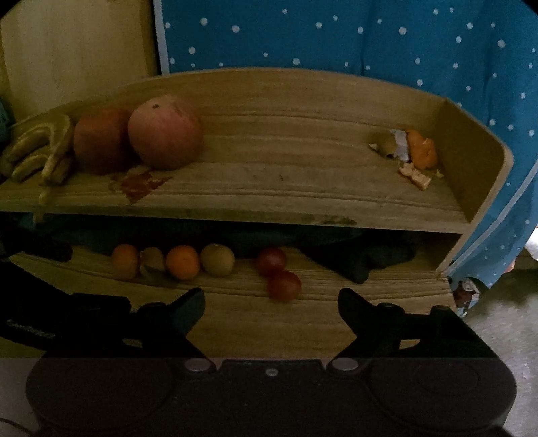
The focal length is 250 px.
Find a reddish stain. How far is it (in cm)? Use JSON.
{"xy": [135, 187], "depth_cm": 18.6}
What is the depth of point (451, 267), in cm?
33.9
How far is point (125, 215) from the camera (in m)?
0.180
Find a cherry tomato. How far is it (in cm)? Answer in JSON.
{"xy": [284, 284], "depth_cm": 18.7}
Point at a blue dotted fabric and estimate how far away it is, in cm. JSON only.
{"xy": [415, 46], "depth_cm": 15.6}
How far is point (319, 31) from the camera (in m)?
0.166
